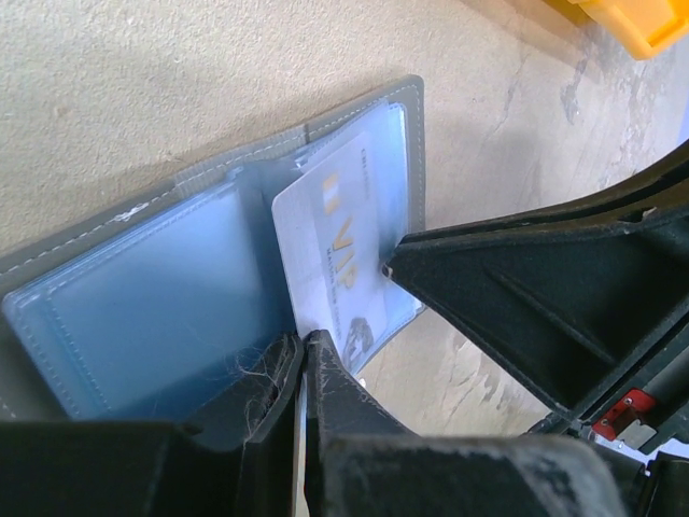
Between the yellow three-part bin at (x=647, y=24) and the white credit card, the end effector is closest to the white credit card.
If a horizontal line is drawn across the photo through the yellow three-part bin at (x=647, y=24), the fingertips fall below it.
